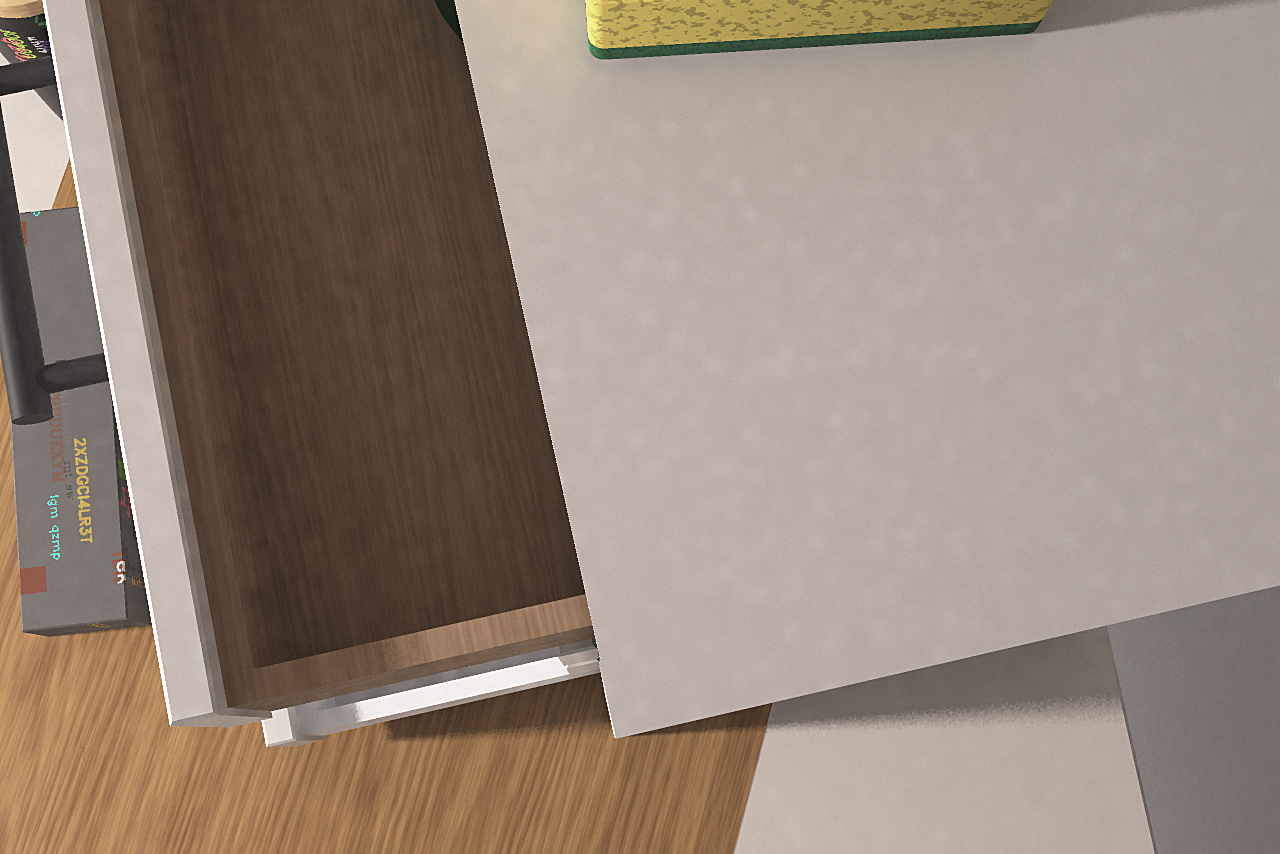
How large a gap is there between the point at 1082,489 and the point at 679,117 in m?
0.13

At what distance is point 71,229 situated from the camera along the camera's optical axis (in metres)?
0.76

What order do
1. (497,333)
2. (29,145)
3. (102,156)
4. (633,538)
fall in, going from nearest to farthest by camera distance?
(633,538) → (102,156) → (497,333) → (29,145)

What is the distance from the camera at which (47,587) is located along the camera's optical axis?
2.401 feet

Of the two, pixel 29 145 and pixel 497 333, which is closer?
pixel 497 333

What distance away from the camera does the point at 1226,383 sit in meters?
0.41

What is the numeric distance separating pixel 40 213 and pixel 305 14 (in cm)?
30.0

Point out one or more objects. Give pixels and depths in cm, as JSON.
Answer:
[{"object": "box", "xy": [72, 461], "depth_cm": 74.2}]

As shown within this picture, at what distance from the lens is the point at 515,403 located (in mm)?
494

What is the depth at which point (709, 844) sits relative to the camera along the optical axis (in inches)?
29.66

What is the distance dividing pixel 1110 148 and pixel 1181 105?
0.02 m

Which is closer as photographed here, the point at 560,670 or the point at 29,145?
the point at 560,670

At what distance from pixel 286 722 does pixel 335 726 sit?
0.070ft

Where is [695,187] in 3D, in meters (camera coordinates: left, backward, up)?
(-0.014, -0.416, 0.059)

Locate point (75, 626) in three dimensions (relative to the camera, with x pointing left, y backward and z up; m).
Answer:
(0.244, -0.733, -0.086)

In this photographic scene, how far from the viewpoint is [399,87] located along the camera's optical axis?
51.1 cm

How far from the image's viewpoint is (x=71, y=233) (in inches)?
29.93

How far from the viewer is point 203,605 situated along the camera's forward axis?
42.2 cm
